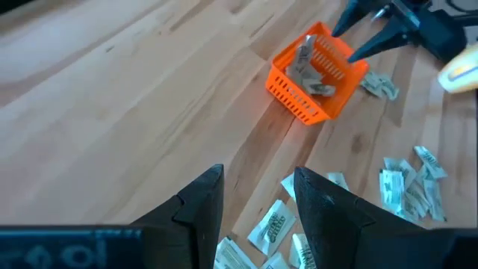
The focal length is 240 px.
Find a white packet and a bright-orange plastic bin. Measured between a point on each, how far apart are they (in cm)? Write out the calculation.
White packet: at (266, 236), depth: about 27.9 cm
Bright-orange plastic bin: at (317, 108), depth: about 31.8 cm
Gap in the image plane: about 16.8 cm
Depth gap = 31.8 - 27.9 = 3.9 cm
Distance = sqrt(gap in the image plane^2 + depth gap^2) = sqrt(16.8^2 + 3.9^2) = 17.2 cm
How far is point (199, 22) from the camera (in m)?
0.382
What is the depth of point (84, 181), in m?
0.243
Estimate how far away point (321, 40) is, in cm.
40.3
